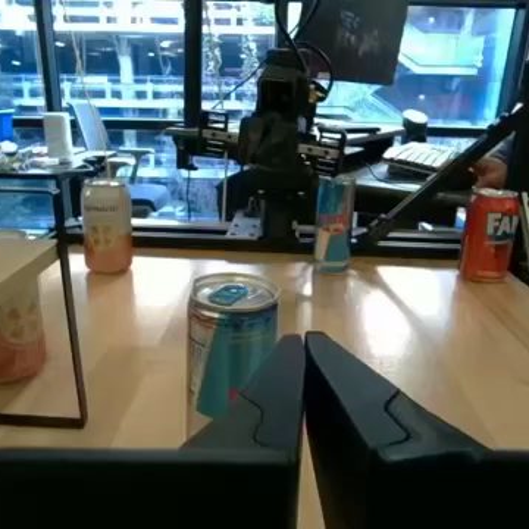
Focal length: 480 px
Seen from the wrist camera, the silver lid at pixel (263, 293) is offset from the fingertips by 0.4 cm to the left.
The pale pink can at pixel (5, 343) lies roughly 35.6 cm from the fingertips.
The camera sees the silver lid at pixel (263, 293) at a depth of 26.5 cm.
